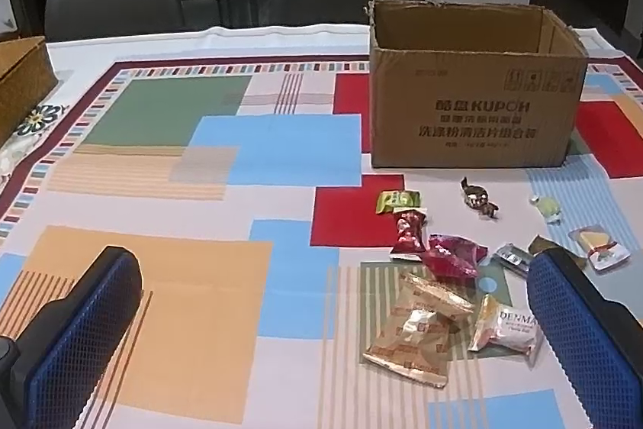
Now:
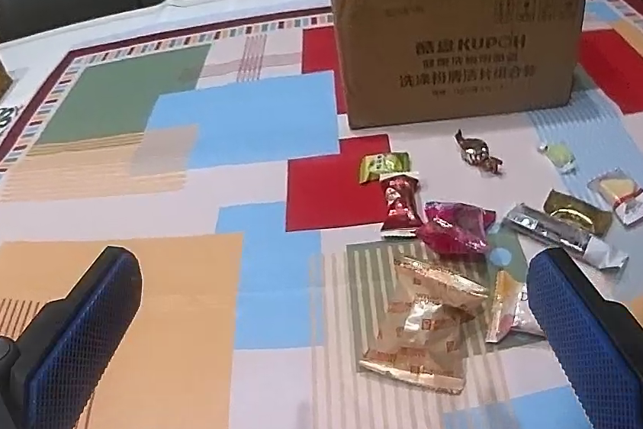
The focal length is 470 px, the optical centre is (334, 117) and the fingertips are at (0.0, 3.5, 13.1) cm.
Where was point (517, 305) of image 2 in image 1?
[497, 322]
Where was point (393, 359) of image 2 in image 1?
[390, 355]
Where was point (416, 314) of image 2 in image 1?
[413, 319]
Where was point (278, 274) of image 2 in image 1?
[300, 279]
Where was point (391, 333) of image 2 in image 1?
[391, 333]
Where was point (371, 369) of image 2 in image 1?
[371, 361]
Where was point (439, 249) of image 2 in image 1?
[437, 271]
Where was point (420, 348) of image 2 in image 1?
[414, 346]
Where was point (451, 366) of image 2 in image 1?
[438, 365]
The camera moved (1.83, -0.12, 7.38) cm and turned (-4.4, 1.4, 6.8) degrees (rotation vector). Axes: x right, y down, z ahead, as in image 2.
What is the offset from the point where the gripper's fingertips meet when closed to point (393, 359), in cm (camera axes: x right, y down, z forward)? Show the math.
Match in image 1: (390, 355)
Lens distortion: noticeable, but triangulation still works here
Without the rotation = (390, 355) rotated by (4.4, -1.4, -6.8) degrees = (401, 303)
Shift in y = 303 - 359 = -56 px
Pixels from centre = 303 - 117 = 186 px
Depth = (focal length × move down - pixels from centre × move ahead) / shift = (470 × (-0.12) - 186 × 7.38) / (-56) = (-56.4 - 1372.68) / (-56) = -1429.08 / (-56) = 25.5 cm
Right of the camera ≈ 3.6 cm
Down from the camera ≈ 14.6 cm
From the fingertips = (right, down, depth) - fingertips = (3.6, 14.6, 25.5) - (0.0, 3.5, 13.1) = (3.6, 11.1, 12.4) cm
Between the fingers? no
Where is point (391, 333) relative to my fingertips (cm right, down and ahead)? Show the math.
Match in image 1: (391, 333)
Lens distortion: noticeable, but triangulation still works here
Without the rotation = (391, 333) rotated by (4.4, -1.4, -6.8) degrees = (400, 283)
Shift in y = 283 - 333 = -50 px
Pixels from centre = 283 - 117 = 166 px
Depth = (focal length × move down - pixels from centre × move ahead) / shift = (470 × (-0.12) - 166 × 7.38) / (-50) = (-56.4 - 1225.08) / (-50) = -1281.48 / (-50) = 25.6 cm
Right of the camera ≈ 3.4 cm
Down from the camera ≈ 12.8 cm
From the fingertips = (right, down, depth) - fingertips = (3.4, 12.8, 25.6) - (0.0, 3.5, 13.1) = (3.4, 9.3, 12.5) cm
Between the fingers? no
